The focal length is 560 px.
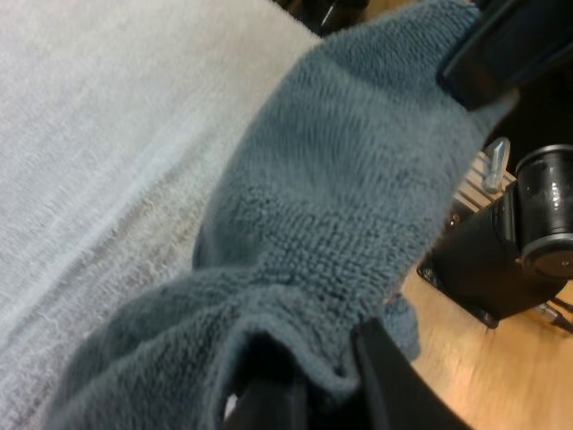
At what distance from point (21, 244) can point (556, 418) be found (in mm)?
452

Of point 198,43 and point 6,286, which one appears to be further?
point 198,43

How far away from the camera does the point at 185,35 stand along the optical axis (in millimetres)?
508

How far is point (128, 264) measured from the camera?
38.8cm

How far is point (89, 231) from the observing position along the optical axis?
0.39m

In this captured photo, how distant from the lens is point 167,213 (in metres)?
0.42

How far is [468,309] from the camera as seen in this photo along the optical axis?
0.50 metres

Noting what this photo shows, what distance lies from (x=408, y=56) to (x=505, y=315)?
0.41 m

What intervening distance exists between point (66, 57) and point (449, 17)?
371mm

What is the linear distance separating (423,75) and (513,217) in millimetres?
312

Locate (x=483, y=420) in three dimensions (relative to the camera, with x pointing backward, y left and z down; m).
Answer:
(-0.456, -0.161, 0.168)

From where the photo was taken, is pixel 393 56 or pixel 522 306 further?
pixel 522 306

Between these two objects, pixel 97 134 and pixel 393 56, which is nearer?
pixel 393 56

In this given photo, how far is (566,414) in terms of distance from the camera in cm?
49.3

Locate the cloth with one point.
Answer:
[344,197]

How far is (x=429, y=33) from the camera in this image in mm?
150

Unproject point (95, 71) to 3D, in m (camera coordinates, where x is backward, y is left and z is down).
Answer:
(-0.452, 0.150, -0.113)

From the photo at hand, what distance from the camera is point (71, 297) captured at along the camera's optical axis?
0.36 metres
